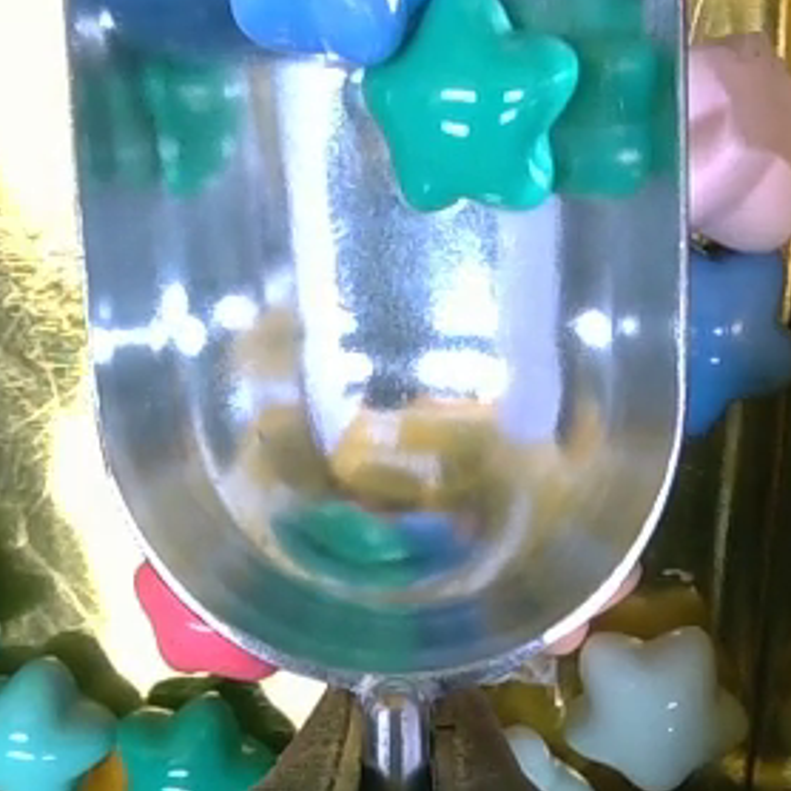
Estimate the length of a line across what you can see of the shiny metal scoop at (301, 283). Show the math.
Actual size ~ 5.9 cm
Edges: (89, 283), (681, 283)
Size in the image = 681 - 89 = 592 px
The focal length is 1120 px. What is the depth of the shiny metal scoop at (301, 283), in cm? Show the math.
Depth = focal length * actual size / size in the image = 1120 * 5.9 / 592 = 11.2 cm
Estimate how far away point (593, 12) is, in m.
0.109
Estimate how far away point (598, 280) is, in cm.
11.5
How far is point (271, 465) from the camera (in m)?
0.118
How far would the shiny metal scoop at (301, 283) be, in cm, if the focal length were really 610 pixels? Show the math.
Depth = focal length * actual size / size in the image = 610 * 5.9 / 592 = 6.1 cm
